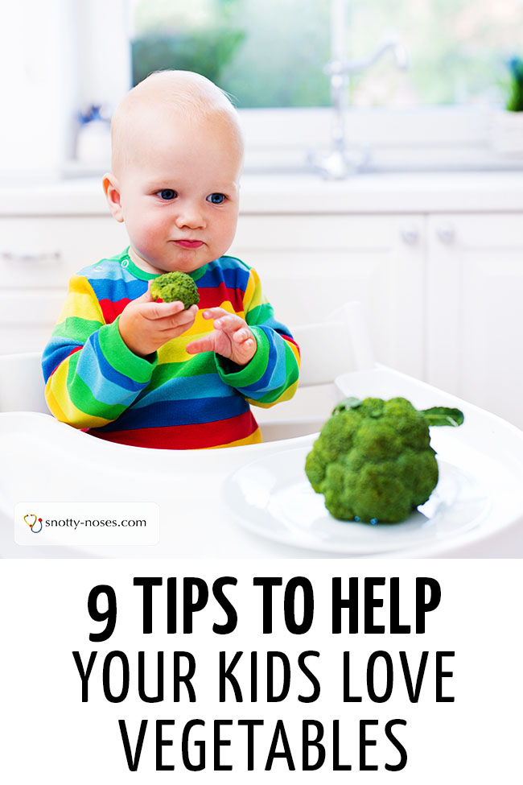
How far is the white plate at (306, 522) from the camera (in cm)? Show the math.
Opposite edges: (227, 487), (485, 517)
Actual size ~ 18.0 cm
Size in pixels = sqrt((485 - 227)**2 + (517 - 487)**2) = 260 px
Focal length ~ 840 px
Depth = focal length * actual size / size in pixels = 840 * 18.0 / 260 = 58.2 cm
